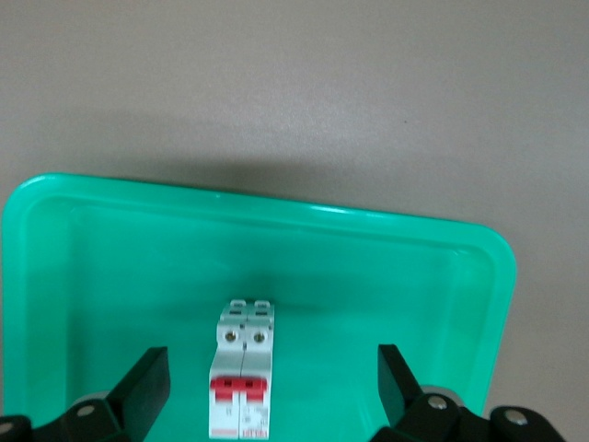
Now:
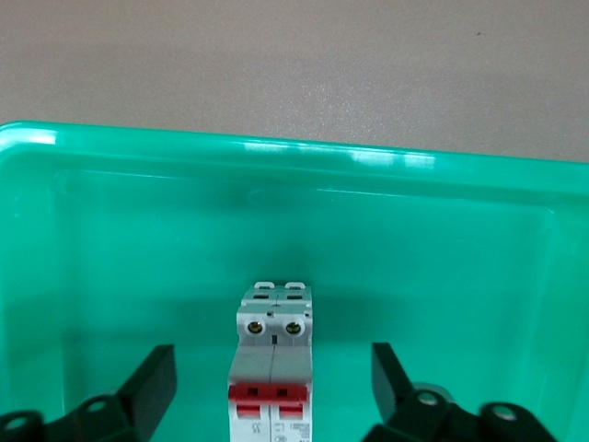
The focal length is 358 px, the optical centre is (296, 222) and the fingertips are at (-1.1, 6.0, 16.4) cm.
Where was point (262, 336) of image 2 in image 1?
[236, 343]
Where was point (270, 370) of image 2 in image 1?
[240, 367]
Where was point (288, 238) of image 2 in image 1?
[258, 266]
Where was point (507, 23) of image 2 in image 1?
[426, 116]
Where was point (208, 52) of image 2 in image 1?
[201, 121]
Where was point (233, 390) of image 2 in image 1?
[213, 383]
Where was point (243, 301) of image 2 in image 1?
[221, 316]
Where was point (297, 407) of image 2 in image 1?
[260, 395]
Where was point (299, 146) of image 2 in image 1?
[271, 204]
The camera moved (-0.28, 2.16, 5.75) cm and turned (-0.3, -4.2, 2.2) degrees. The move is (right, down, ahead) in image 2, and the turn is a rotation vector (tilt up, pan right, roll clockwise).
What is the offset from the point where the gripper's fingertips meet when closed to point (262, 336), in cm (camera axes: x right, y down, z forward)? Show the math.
In image 1: (236, 343)
Lens distortion: small
With the camera's turn undone = (236, 343) rotated by (0.3, 4.2, -2.2) degrees = (267, 342)
Shift in y = 342 - 336 = 6 px, too small to triangulate
Depth ≈ 16.4 cm
Right of the camera = (x - centre x) * depth / focal length = (262 - 296) * 16.4 / 358 = -1.6 cm
Down from the camera = (y - centre y) * depth / focal length = (336 - 222) * 16.4 / 358 = 5.2 cm
From the fingertips = (right, down, depth) - fingertips = (-1.6, 5.2, 16.4) - (-1.1, 6.0, 16.4) = (-0.5, -0.8, 0.0) cm
Between the fingers? yes
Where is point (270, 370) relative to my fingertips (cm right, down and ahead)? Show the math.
In image 1: (240, 367)
Lens distortion: small
With the camera's turn undone = (240, 367) rotated by (0.3, 4.2, -2.2) degrees = (272, 365)
Shift in y = 365 - 370 = -5 px, too small to triangulate
Depth ≈ 15.0 cm
Right of the camera = (x - centre x) * depth / focal length = (270 - 296) * 15.0 / 358 = -1.1 cm
Down from the camera = (y - centre y) * depth / focal length = (370 - 222) * 15.0 / 358 = 6.2 cm
From the fingertips = (right, down, depth) - fingertips = (-1.1, 6.2, 15.0) - (-1.1, 6.0, 16.4) = (0.0, 0.2, -1.4) cm
Between the fingers? yes
